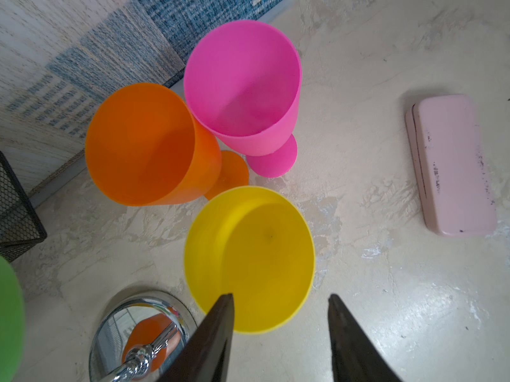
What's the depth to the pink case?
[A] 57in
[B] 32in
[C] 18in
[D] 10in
[D] 10in

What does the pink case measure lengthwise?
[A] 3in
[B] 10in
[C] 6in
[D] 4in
[C] 6in

